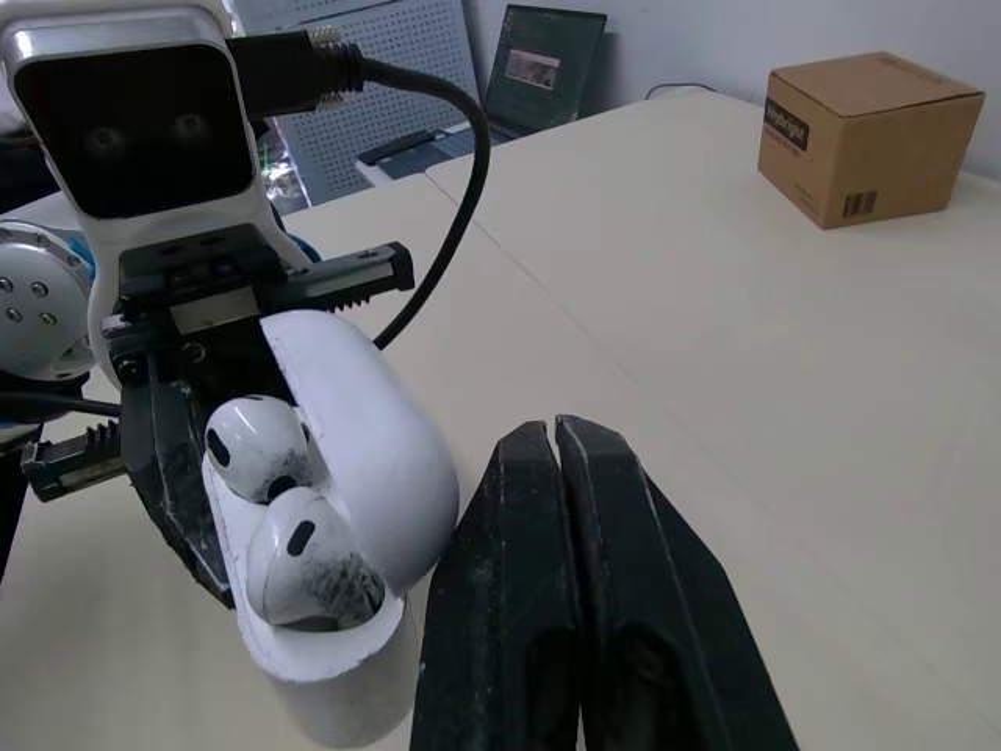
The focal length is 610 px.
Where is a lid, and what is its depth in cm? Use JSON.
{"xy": [878, 82], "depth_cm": 47.8}
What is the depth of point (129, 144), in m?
0.126
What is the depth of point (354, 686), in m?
0.068
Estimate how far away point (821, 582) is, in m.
0.271
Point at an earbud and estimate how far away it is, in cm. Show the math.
Location: (307, 570)
Endpoints: (266, 512), (339, 629)
Apparent size = sqrt((339 - 266)^2 + (629 - 512)^2) = 138 px
Real size: about 1.6 cm
Distance from the camera = focal length * real size / apparent size = 610 * 1.6 / 138 = 7.1 cm
